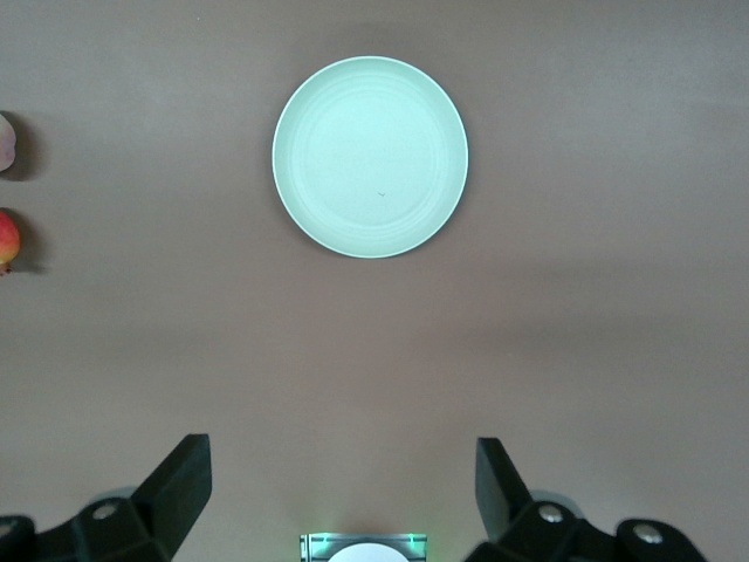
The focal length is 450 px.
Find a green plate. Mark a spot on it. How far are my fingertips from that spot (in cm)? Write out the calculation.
Where the fingertips would meet: at (347, 447), depth ≈ 16.4 cm
Green plate: at (370, 145), depth ≈ 54.2 cm
Forward = object depth - fingertip depth = 54.2 - 16.4 = 37.8 cm
Right of the fingertips ≈ 0.2 cm
Down from the fingertips ≈ -22.4 cm
Straight-line distance = sqrt(forward^2 + right^2 + down^2) = sqrt(37.8^2 + 0.2^2 + (-22.4)^2) = 43.9 cm
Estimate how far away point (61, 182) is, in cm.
55.2
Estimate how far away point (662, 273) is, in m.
0.591
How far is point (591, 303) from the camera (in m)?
0.600
